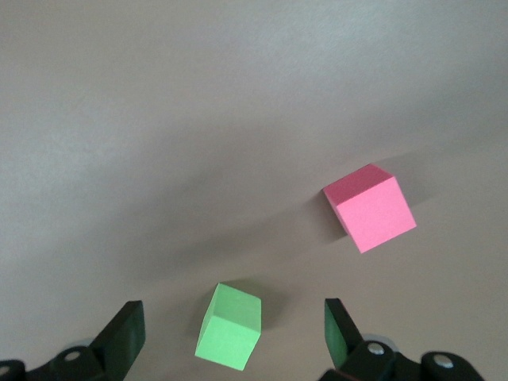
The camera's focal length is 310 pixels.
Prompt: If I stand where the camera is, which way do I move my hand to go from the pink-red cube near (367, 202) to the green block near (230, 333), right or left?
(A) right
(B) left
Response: B

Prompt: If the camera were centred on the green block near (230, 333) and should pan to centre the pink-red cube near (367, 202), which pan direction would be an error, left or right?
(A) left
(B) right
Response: A

